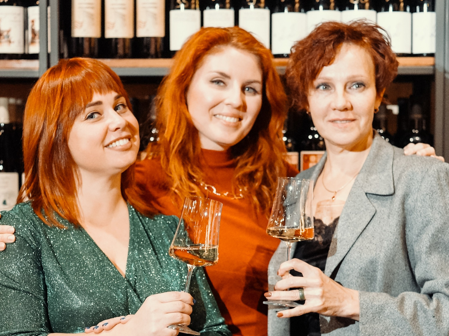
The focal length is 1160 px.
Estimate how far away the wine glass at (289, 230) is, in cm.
202.0
